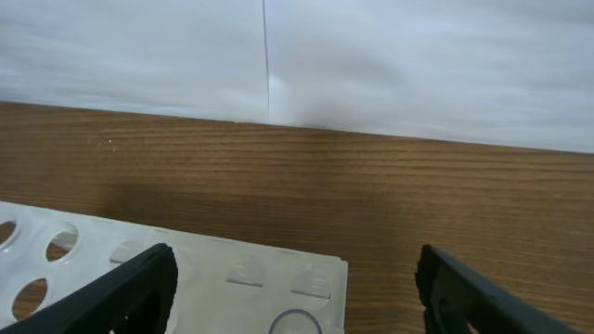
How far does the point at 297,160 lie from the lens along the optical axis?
0.936 ft

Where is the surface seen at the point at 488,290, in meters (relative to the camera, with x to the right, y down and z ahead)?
(0.041, 0.026, 0.064)

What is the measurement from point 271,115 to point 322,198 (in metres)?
0.10

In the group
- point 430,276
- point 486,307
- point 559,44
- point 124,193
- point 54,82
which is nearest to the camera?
point 486,307

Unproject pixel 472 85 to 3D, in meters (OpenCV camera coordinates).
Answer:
(0.144, -0.069, 0.246)

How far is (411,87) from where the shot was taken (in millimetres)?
253

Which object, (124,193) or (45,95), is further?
(45,95)

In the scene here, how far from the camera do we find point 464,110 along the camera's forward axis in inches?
10.60

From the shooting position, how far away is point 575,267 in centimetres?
23.9

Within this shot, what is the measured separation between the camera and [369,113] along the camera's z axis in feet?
0.93

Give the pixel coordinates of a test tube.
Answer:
(296, 322)

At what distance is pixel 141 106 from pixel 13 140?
121mm

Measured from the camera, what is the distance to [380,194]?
0.881 feet

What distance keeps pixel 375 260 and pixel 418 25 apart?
17.4 centimetres

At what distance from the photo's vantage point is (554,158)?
11.74 inches

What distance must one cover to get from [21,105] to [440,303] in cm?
40.9

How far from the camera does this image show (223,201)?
0.26m

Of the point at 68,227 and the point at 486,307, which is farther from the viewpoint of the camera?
the point at 68,227
